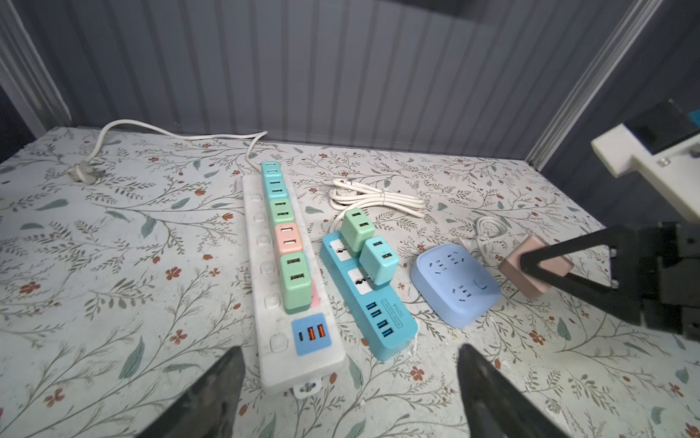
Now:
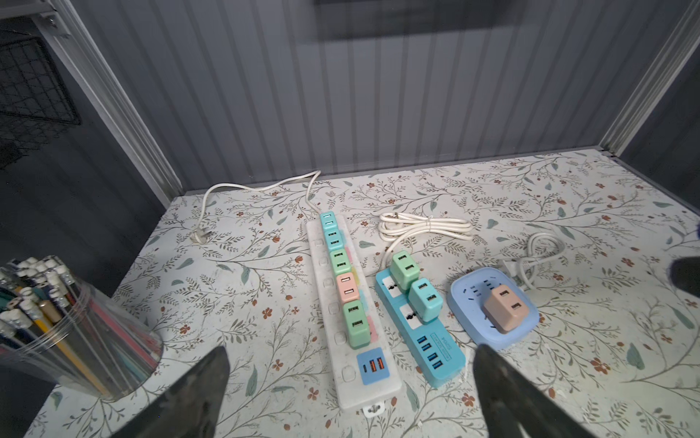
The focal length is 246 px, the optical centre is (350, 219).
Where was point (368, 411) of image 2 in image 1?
[299, 390]
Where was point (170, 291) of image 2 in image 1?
[16, 236]
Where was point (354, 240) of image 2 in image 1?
[300, 203]
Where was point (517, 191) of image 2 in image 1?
[463, 183]
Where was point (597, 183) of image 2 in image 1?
[526, 186]
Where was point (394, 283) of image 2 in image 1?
[343, 246]
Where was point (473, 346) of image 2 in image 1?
[423, 319]
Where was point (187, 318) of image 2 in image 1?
[37, 274]
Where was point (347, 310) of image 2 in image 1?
[285, 262]
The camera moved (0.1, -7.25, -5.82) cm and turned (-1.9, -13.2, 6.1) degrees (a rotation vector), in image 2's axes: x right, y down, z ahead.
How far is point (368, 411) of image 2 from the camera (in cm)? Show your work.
In image 1: (299, 390)
Lens distortion: small, but non-square pixels can throw off triangulation
Depth by eye ≈ 29.6 cm
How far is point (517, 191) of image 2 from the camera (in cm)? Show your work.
In image 1: (463, 183)
Lens distortion: small
Corrected for the turn = (463, 183) rotated by (1.9, 13.2, -6.1) degrees = (536, 152)
Disparity in y = 152 − 191 = -39 px
Pixels from centre = 152 − 219 = -67 px
Depth = (focal length × move down − pixels from centre × move ahead) ÷ disparity = (246 × (-7.25) − (-67) × (-5.82)) ÷ (-39) = (-1783.5 − 389.94) ÷ (-39) = -2173.44 ÷ (-39) = 55.7 cm
